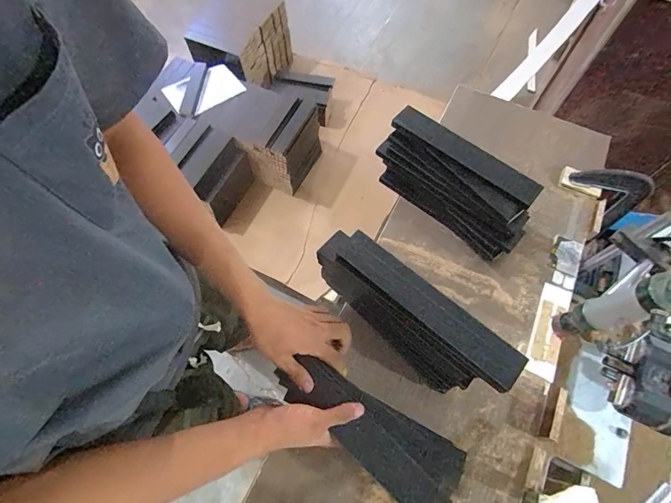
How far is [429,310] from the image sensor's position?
484mm

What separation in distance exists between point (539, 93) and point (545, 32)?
17.15 inches

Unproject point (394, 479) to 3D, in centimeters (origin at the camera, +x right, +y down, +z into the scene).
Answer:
(7.9, 30.5, 47.6)

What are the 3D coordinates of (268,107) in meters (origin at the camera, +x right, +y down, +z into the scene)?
(-0.291, -0.628, 1.578)

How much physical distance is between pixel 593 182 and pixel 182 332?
34.94 inches

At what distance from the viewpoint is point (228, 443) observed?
0.425 metres

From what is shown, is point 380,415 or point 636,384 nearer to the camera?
point 380,415

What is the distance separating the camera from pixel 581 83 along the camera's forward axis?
1.829 m

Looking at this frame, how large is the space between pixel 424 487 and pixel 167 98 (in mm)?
1693

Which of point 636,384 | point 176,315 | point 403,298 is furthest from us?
point 636,384

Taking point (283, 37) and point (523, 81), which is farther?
point (523, 81)

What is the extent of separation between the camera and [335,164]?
1.778 metres

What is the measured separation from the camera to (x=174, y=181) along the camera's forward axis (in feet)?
1.499

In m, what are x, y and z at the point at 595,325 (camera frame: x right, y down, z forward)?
(0.386, 0.111, 0.538)

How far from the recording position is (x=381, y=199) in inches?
60.97

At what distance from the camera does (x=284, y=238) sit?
1545mm

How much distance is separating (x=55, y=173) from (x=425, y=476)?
0.529 metres

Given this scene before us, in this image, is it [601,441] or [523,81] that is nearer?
[601,441]

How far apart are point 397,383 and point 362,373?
6.2cm

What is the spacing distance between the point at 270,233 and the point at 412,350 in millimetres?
1082

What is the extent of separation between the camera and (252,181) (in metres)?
1.607

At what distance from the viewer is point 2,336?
0.713 feet

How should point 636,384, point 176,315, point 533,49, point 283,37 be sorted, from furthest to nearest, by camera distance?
point 533,49, point 283,37, point 636,384, point 176,315
